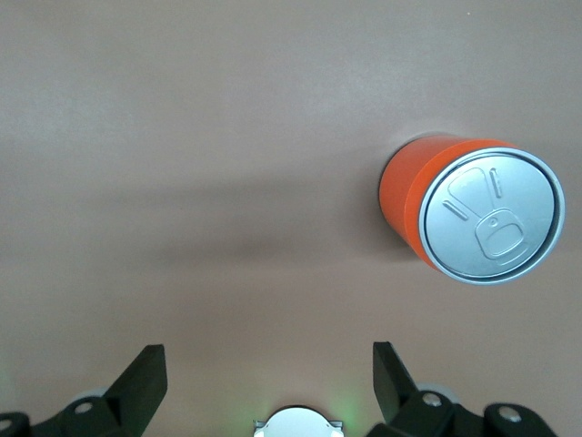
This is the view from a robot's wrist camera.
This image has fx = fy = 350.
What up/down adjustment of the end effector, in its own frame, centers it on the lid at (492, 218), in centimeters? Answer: 3.3 centimeters up
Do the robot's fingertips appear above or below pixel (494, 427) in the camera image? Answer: above
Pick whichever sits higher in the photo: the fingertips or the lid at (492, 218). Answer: the lid at (492, 218)
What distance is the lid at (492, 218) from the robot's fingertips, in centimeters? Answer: around 34.9 centimeters
